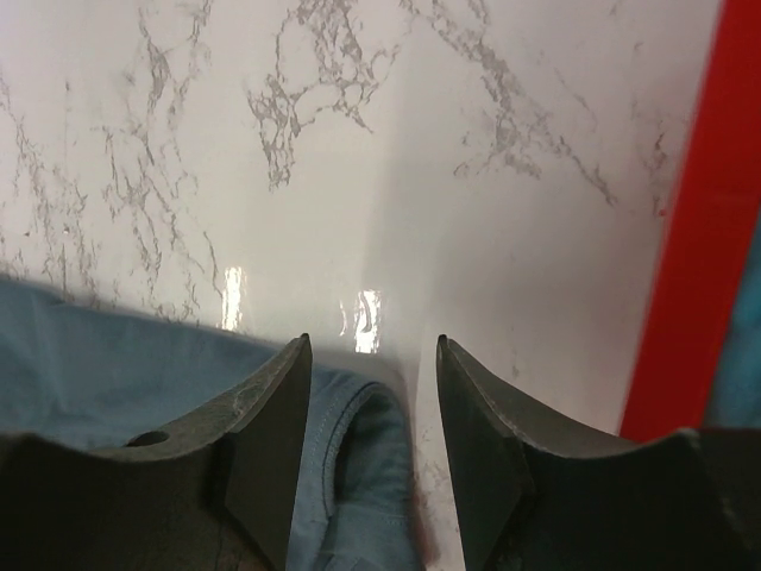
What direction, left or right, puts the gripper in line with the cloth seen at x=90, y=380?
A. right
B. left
B
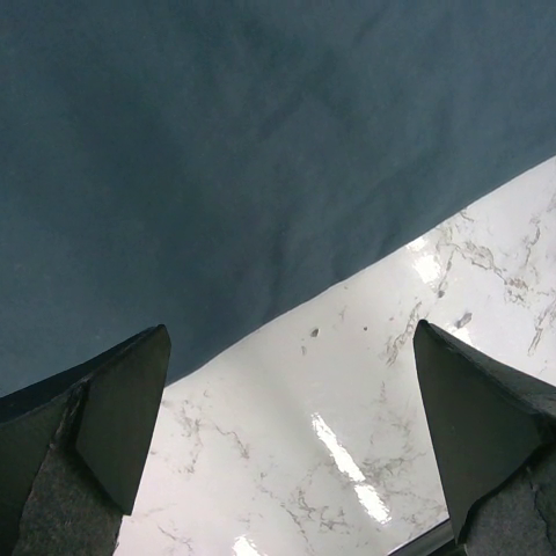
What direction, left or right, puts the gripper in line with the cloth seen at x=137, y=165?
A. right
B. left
B
